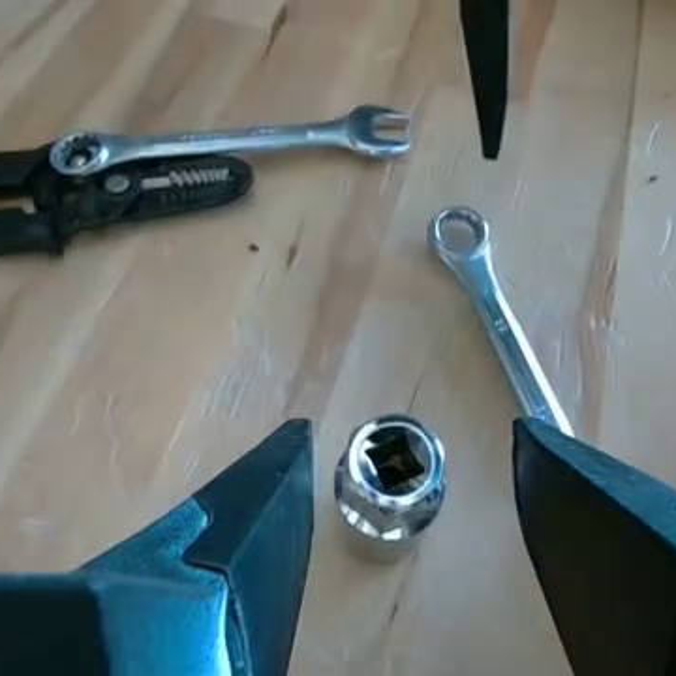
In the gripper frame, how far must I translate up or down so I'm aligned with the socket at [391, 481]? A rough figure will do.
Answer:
Down: 2 centimeters
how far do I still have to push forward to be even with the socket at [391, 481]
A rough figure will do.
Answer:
~2 centimeters
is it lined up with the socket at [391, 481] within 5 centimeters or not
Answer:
Yes
